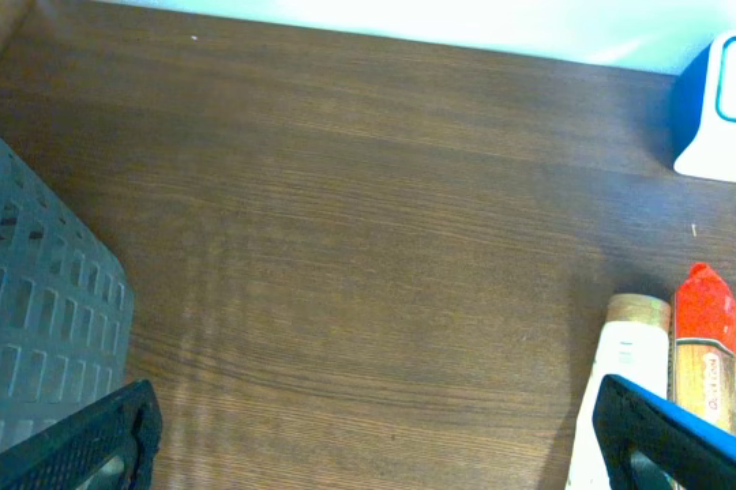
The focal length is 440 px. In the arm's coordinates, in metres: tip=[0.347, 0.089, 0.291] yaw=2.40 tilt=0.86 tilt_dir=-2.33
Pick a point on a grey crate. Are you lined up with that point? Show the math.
Grey crate: pixel (38, 298)
Where the gripper would land if lowered straight down: (372, 425)
Offset right in the picture ≈ -0.202 m
Offset up in the picture ≈ 0.065 m
Picture right, in the arm's axes = (cos(yaw), sin(yaw)) = (cos(2.40), sin(2.40)) = (-0.737, 0.675)
Picture up, in the arm's axes = (-sin(yaw), cos(yaw)) = (-0.675, -0.737)
Move = offset right · picture right + offset up · picture up = -0.202 · (-0.737, 0.675) + 0.065 · (-0.675, -0.737) = (0.105, -0.184) m
Target = tip + move = (0.347, 0.089) + (0.105, -0.184) = (0.452, -0.095) m
Length of the move = √(0.105² + (-0.184)²) = 0.212 m
Lined up (within 0.02 m)? 0.212 ≥ 0.02, so no
